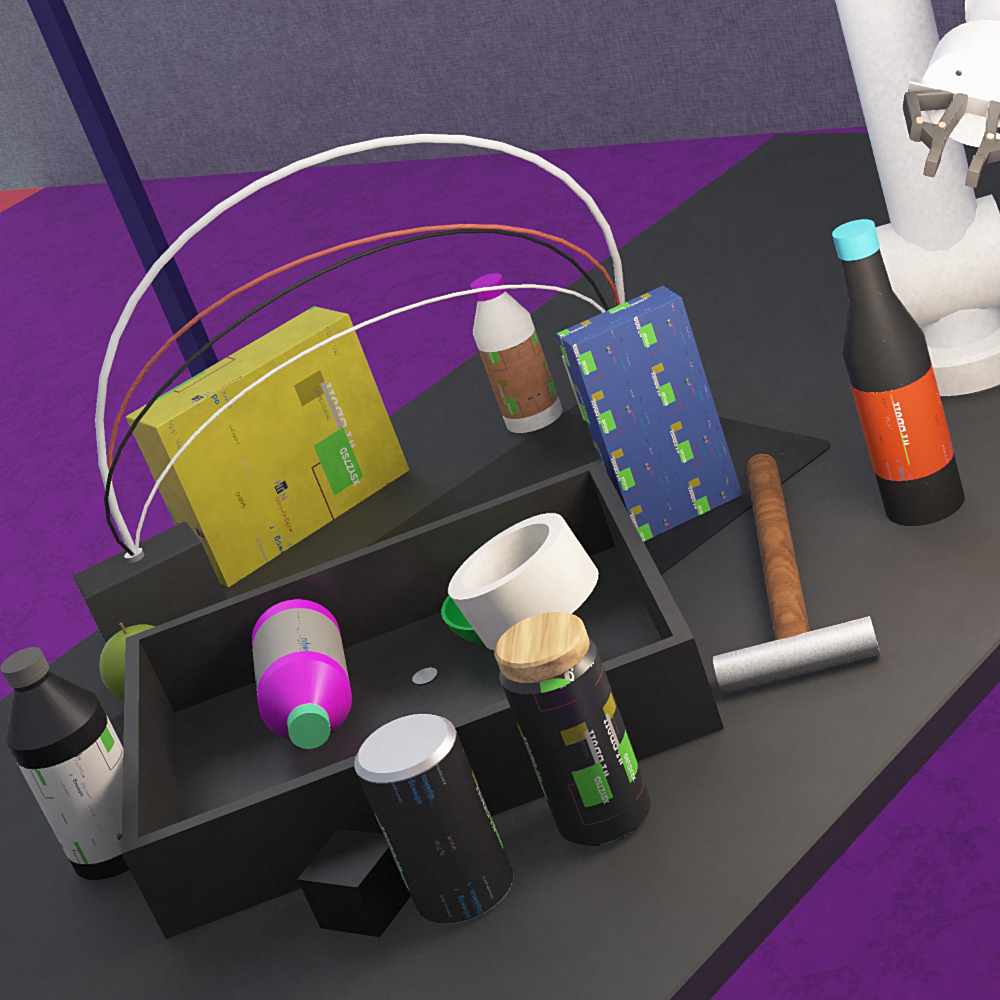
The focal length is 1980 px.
Q1. Measure the can at (x=434, y=818) for me, longest side. (Unit: m) Just the number.
A1. 0.13

Q2. What's the real length of the jar at (x=572, y=728), longest dimension (m)? Just the number.
A2. 0.15

Q3. What's the grasp width for the can at (x=434, y=818) (m)? Just the number.
A3. 0.06

Q4. How wide is the jar at (x=572, y=728), so I know how far to open the claw (m)? Just the number.
A4. 0.06

Q5. To pick up the bottle at (x=300, y=672), how wide is it across (m)? Just the number.
A5. 0.07

